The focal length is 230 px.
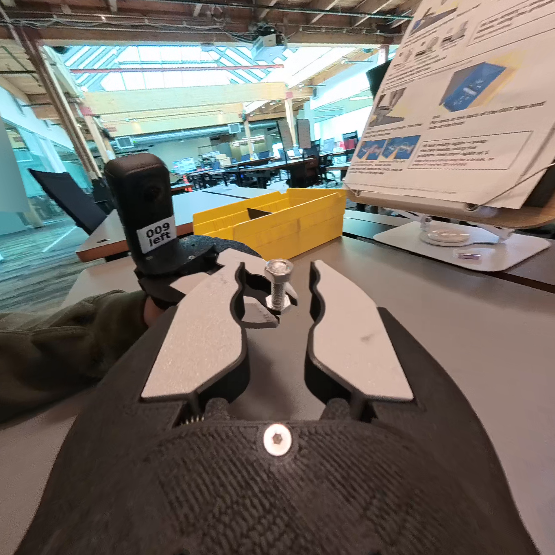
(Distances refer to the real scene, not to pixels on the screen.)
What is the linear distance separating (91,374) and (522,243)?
631 mm

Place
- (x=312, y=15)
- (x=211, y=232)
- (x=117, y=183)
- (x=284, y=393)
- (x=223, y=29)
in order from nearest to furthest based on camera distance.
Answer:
(x=117, y=183)
(x=284, y=393)
(x=211, y=232)
(x=223, y=29)
(x=312, y=15)

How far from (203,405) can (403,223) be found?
1.993 ft

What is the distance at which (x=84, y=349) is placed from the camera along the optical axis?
0.803 ft

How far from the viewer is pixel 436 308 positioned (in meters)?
0.28

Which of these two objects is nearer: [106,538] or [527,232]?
[106,538]

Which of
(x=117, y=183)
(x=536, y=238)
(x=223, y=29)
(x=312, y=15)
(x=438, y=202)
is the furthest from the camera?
(x=312, y=15)

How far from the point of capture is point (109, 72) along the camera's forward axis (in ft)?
16.26

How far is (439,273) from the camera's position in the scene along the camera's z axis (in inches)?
13.61

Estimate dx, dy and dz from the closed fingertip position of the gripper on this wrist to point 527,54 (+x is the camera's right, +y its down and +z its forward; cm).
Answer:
(27.2, -23.5, 10.9)

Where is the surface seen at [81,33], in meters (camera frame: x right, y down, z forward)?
(-2.922, -3.638, 3.475)

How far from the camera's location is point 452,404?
0.199ft

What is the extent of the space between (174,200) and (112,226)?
614 millimetres

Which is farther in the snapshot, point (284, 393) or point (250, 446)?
point (284, 393)

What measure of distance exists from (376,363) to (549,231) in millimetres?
2666

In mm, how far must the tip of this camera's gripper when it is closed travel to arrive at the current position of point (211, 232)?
446

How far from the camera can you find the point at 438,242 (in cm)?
41.7

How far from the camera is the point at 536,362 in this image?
0.20m

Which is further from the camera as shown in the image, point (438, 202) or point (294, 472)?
point (438, 202)

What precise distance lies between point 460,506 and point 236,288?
0.09m

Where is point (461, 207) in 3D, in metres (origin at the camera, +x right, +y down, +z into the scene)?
(0.219, -0.083, 0.277)

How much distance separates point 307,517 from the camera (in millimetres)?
40

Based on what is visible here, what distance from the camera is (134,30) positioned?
3683 mm

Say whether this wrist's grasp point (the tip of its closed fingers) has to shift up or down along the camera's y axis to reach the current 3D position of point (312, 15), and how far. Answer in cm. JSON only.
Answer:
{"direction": "up", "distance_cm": 509.1}

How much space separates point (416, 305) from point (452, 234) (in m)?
0.23

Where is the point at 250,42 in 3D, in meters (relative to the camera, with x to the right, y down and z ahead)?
(-0.497, -4.276, 4.234)

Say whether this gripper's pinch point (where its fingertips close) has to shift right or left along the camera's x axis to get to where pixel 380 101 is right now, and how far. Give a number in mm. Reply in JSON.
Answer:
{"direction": "right", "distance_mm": 188}
